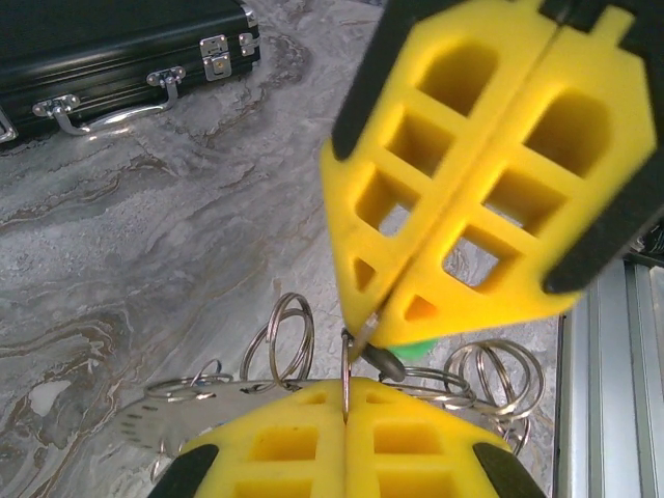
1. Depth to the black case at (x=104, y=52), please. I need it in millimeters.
Its depth is about 337 mm.
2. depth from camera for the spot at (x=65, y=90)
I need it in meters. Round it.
Close to 0.34 m.
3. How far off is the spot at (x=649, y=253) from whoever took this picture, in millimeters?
Maybe 322 mm.
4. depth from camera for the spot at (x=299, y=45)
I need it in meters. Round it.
Somewhere near 0.49 m.
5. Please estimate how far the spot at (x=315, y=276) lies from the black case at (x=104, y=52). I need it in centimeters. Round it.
Just about 26 cm.
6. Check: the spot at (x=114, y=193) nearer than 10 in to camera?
nope
